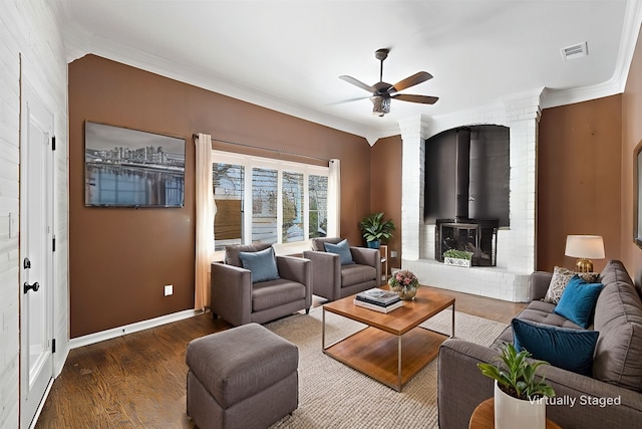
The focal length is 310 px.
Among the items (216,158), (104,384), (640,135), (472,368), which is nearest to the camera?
(472,368)

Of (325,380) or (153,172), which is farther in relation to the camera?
(153,172)

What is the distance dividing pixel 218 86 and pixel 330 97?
1.65 metres

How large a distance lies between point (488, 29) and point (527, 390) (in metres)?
3.06

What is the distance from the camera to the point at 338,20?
9.04 feet

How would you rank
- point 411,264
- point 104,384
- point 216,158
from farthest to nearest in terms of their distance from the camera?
1. point 411,264
2. point 216,158
3. point 104,384

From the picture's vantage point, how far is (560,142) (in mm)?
4504

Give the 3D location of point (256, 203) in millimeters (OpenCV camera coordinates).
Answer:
(-979, -167, 4629)

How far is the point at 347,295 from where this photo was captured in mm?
4434

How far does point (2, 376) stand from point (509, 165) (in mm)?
5832

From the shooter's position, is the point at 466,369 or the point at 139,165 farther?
the point at 139,165

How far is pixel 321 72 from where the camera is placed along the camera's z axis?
12.5 feet

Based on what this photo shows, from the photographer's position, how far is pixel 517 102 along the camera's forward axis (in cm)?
453

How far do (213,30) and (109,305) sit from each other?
296cm

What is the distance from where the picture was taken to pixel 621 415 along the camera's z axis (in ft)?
3.75

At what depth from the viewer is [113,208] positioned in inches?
126

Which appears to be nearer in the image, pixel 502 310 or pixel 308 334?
pixel 308 334

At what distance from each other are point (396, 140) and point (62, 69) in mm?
5246

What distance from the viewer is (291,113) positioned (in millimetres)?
4980

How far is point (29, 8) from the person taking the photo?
1802mm

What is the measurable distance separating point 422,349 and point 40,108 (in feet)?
11.9

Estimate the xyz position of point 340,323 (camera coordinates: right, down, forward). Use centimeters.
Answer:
(23, 128, 361)

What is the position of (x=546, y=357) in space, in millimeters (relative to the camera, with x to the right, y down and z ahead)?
(1070, 676, 1452)
